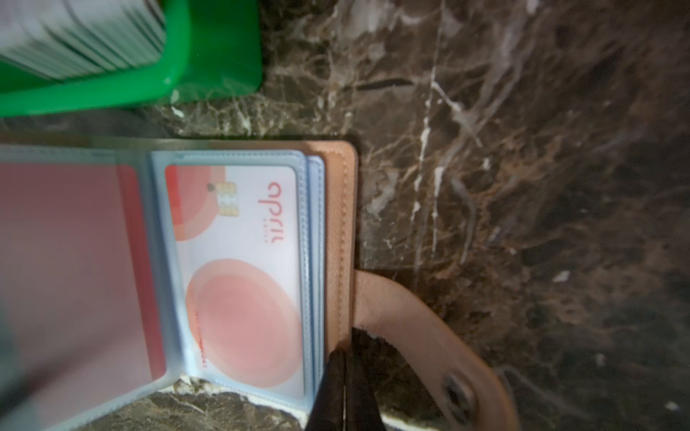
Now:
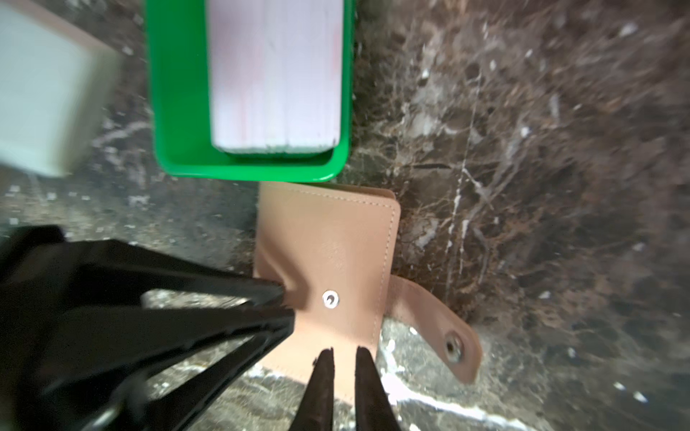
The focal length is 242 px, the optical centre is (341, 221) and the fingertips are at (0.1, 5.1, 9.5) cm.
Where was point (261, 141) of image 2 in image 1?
[33, 21]
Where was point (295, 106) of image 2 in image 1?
out of view
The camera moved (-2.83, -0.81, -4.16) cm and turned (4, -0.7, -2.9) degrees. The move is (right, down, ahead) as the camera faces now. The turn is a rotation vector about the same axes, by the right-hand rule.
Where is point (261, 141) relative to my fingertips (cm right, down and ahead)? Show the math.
Match in image 1: (33, 21)
Lens distortion: small
Corrected for the turn = (33, 21) rotated by (-4, 0.7, 2.9) degrees = (66, 37)
Disparity in x = 66 − 261 = -195 px
Pixels from centre = 66 − 341 = -275 px
Depth = (focal length × move right − pixels from centre × move ahead) / disparity = (242 × (-2.83) − (-275) × (-4.16)) / (-195) = (-684.86 − 1144) / (-195) = -1828.86 / (-195) = 9.4 cm
Right of the camera ≈ -3.1 cm
Down from the camera ≈ -2.9 cm
Offset = (right, down, depth) − fingertips = (-3.1, -2.9, 9.4) − (0.1, 5.1, 9.5) = (-3.2, -8.0, -0.1) cm
Between the fingers? no
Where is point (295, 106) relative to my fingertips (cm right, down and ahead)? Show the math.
Match in image 1: out of view, so can't triangulate
Estimated depth ≈ 8.7 cm
Right of the camera ≈ -1.6 cm
Down from the camera ≈ -3.8 cm
Offset = (right, down, depth) − fingertips = (-1.6, -3.8, 8.7) − (0.1, 5.1, 9.5) = (-1.7, -8.9, -0.8) cm
Between the fingers? no
